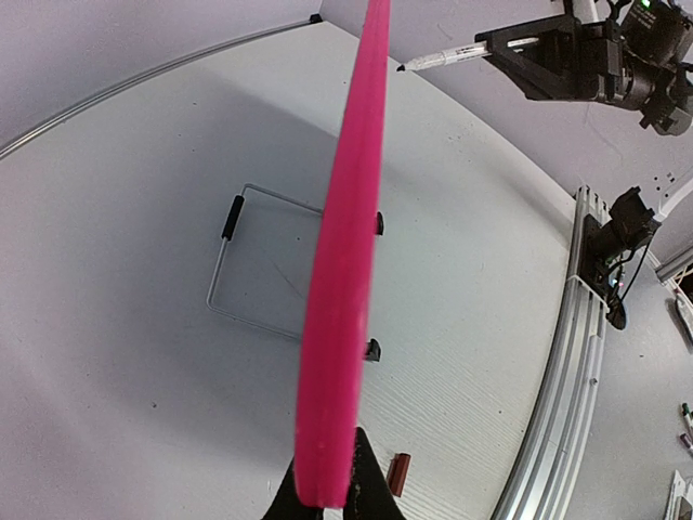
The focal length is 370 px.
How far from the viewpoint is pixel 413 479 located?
0.30 m

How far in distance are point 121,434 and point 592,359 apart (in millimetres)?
587

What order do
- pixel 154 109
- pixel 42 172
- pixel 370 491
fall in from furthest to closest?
1. pixel 154 109
2. pixel 42 172
3. pixel 370 491

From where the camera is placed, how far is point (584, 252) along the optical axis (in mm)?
567

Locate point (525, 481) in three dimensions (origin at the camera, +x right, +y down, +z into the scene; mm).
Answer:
(208, 252, 317)

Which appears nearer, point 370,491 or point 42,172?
point 370,491

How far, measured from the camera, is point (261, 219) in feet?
1.32

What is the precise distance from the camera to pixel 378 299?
39.6cm

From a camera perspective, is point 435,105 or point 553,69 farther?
point 435,105

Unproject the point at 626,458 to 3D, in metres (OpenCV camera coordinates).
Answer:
(0.431, 0.306, 0.370)

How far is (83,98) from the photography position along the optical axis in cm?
42.5

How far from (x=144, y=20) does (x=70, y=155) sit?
0.24m

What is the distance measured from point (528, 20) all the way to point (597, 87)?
53.0 cm

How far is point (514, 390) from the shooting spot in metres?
0.39

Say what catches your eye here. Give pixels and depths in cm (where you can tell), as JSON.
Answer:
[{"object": "wire stand", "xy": [261, 265]}, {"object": "cap", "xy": [400, 472], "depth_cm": 29.5}]

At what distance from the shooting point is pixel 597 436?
1.239 feet

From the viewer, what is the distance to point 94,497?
0.684ft

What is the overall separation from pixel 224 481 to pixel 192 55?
2.057 ft
